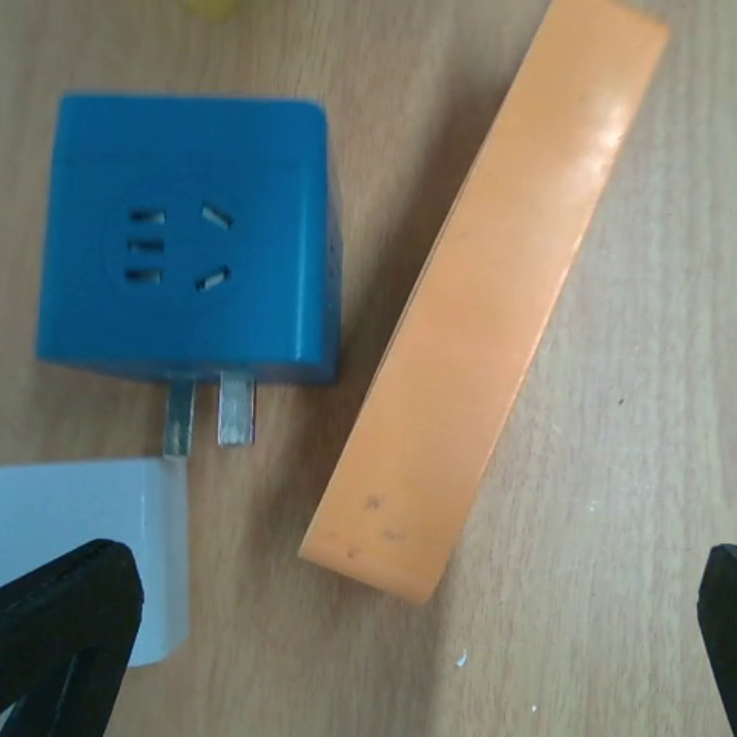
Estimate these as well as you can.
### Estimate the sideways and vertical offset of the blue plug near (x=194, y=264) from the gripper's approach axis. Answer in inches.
left: 1.9 inches / up: 1.4 inches

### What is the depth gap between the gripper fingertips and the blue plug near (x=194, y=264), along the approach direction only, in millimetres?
49 millimetres

